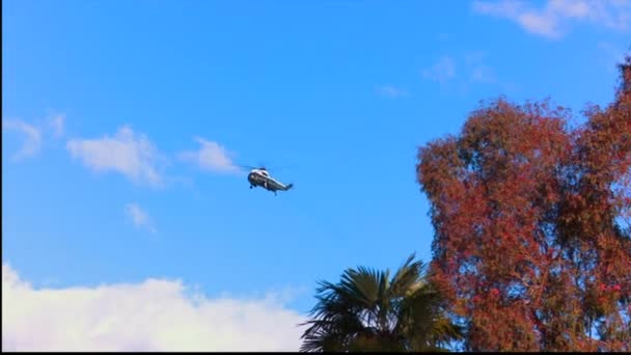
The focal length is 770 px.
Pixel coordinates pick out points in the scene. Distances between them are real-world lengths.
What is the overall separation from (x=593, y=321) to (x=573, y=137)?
239 inches

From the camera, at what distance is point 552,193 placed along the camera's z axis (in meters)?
24.1

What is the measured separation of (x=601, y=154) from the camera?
2358 cm

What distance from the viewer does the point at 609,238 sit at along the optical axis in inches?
918

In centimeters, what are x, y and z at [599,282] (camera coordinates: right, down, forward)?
(848, 315, 2292)

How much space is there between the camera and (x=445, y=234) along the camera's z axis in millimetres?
23938

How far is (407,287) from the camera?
19562mm

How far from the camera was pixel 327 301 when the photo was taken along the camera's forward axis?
1983 centimetres

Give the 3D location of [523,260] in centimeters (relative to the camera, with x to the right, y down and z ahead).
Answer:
(636, 252, 2347)

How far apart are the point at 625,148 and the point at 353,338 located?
11.2 m

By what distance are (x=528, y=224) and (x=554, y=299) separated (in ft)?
7.90

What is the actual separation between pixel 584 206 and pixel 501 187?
252 centimetres

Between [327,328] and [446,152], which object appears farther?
[446,152]

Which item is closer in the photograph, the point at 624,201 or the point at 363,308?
the point at 363,308

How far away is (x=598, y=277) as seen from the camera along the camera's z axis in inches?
911

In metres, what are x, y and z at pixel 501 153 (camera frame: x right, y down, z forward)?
(6.17, -0.81, 25.41)

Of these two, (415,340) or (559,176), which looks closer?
(415,340)

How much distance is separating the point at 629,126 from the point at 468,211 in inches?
226

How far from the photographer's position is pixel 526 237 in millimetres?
23594

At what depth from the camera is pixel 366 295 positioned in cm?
1934

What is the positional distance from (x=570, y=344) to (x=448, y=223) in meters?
4.96
